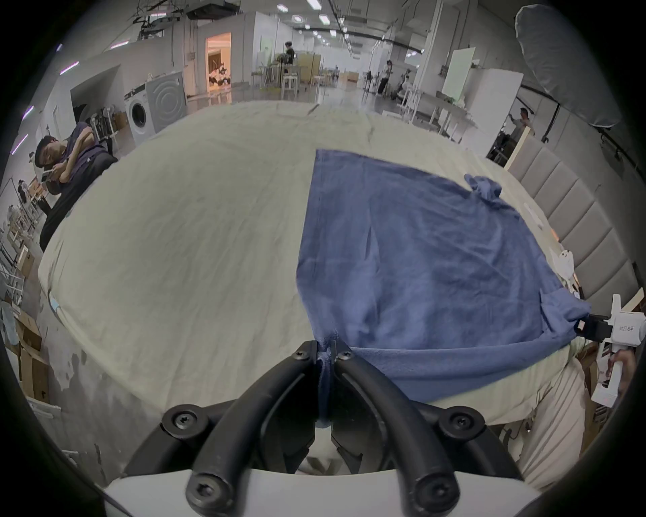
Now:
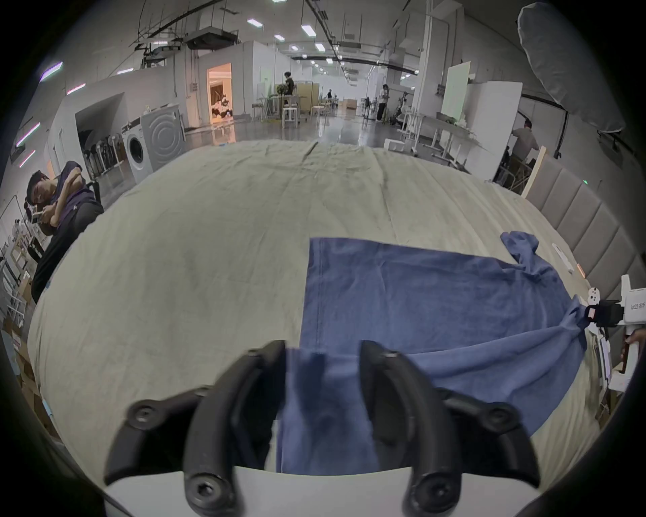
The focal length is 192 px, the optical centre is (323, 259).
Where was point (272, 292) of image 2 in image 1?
[292, 168]
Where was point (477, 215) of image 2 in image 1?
[446, 161]
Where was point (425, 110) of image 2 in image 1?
[426, 88]
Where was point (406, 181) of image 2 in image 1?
[389, 133]
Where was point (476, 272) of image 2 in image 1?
[432, 182]
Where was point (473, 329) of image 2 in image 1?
[426, 204]
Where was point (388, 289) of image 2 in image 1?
[365, 174]
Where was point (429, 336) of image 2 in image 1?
[392, 197]
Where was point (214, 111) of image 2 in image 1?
[211, 79]
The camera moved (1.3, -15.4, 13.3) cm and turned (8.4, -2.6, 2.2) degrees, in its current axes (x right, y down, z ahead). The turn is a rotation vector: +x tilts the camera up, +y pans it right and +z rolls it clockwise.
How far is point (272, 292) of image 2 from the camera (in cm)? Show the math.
Match in image 1: (292, 168)
Lens distortion: too large to triangulate
Depth by eye ≈ 21.5 cm
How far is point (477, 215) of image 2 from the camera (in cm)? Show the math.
Match in image 1: (446, 161)
Lens distortion: too large to triangulate
Depth by eye ≈ 40.5 cm
